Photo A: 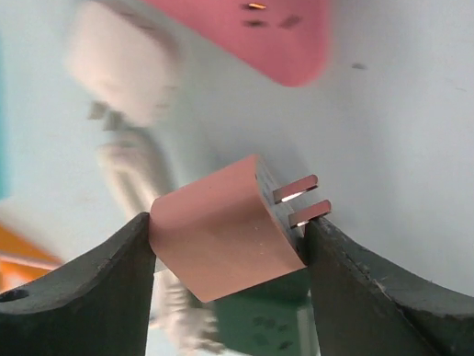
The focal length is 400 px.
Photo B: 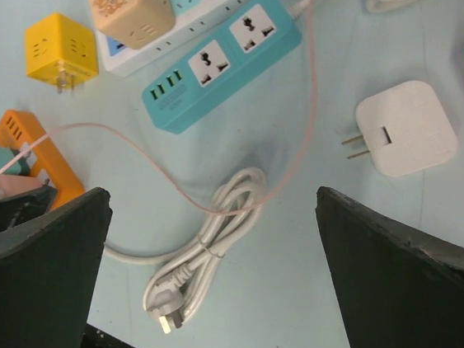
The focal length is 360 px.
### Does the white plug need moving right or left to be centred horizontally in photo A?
right

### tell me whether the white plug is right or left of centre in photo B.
right

